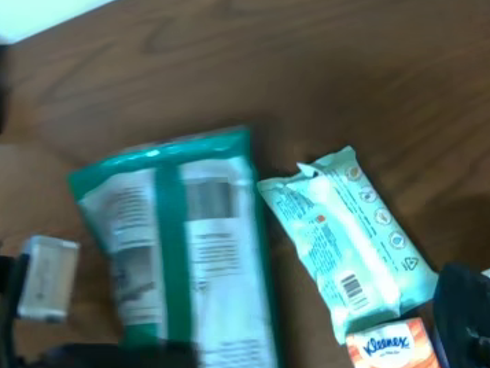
[request] Considering only horizontal position, should the pale green packet at (372, 273) be moved right or left to be centred in the frame?
[reply] Left.
[request] Which is it in the photo: is the pale green packet at (372, 273) to the left or to the right of the barcode at (210, 192)?
[reply] Right.
[request] Is the barcode at (210, 192) too wide relative to a 0.05 meters gripper opening? Write 1 for yes and 0 for no.
[reply] 0
[request] On screen, must the barcode at (210, 192) move down or up to reach the pale green packet at (372, 273)?
[reply] Down.
